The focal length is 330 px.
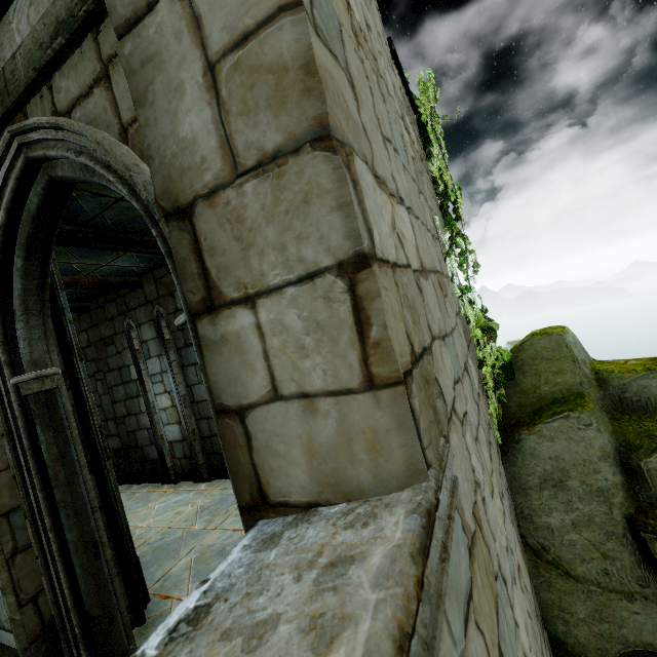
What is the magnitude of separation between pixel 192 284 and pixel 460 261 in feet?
14.8

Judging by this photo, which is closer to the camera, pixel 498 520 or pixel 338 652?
pixel 338 652

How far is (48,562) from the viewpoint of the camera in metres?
2.52

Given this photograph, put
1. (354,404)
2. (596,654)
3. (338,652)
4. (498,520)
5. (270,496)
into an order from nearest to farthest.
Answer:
(338,652)
(354,404)
(270,496)
(498,520)
(596,654)

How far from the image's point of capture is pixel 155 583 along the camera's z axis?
371 centimetres

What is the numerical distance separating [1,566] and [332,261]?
3.69m

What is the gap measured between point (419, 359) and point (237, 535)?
13.9ft

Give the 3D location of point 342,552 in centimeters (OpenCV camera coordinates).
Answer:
(3, 52, 76)

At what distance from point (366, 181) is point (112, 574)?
3.61m

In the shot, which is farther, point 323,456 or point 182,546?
point 182,546

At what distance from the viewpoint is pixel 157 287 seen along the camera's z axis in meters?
6.46

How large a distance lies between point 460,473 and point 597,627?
3083 millimetres

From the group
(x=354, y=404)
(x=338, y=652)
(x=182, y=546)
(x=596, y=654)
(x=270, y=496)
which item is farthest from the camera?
(x=182, y=546)

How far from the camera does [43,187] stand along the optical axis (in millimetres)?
2211

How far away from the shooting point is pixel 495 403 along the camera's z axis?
11.0ft

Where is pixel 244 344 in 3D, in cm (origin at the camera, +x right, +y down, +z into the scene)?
(-28, 5, 110)

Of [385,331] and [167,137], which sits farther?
[167,137]

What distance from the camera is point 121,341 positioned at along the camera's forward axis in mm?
7109

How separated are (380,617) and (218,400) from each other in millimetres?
837

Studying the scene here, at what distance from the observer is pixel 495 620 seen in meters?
1.21

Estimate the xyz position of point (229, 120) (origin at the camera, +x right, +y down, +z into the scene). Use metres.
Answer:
(-0.31, -0.65, 1.03)

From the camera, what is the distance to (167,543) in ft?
14.8

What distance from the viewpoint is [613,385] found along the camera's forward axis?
10.7 feet
